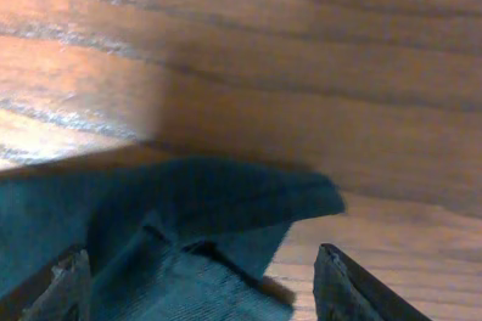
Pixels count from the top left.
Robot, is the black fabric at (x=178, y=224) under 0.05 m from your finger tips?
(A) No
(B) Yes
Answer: B
